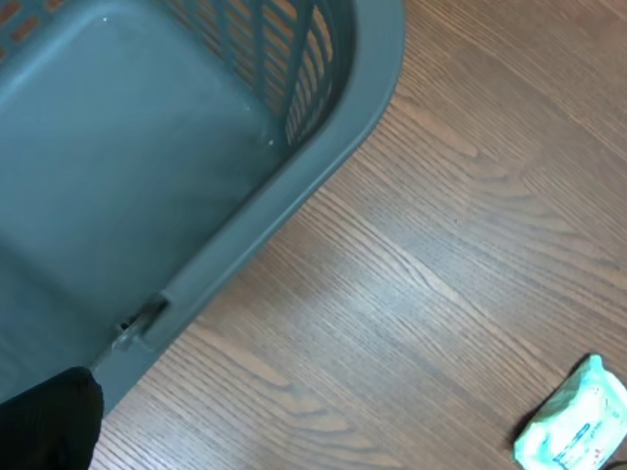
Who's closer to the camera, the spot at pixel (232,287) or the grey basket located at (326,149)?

the grey basket located at (326,149)

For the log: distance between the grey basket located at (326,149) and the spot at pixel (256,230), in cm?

4.0 cm

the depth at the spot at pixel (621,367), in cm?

45.8 cm

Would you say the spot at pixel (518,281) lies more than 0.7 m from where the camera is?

no

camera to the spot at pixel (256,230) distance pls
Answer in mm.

181 mm

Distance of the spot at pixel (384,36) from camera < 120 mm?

no

